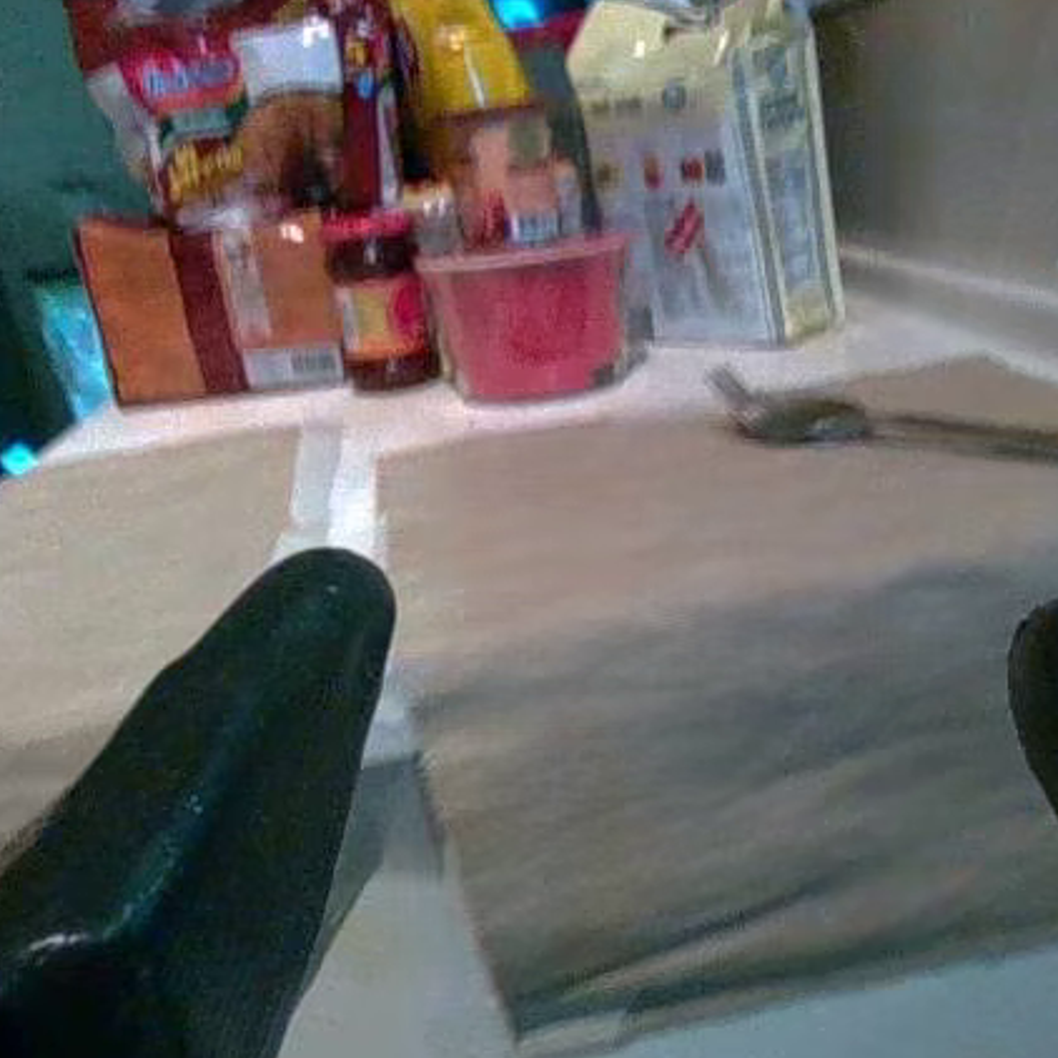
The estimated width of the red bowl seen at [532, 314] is 10.8 cm.
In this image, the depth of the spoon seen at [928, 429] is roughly 44.4 cm.
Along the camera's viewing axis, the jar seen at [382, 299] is 63.2 cm out.
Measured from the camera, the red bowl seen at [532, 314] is 55.9 cm away.
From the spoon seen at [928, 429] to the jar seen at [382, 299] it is 35.6 cm.
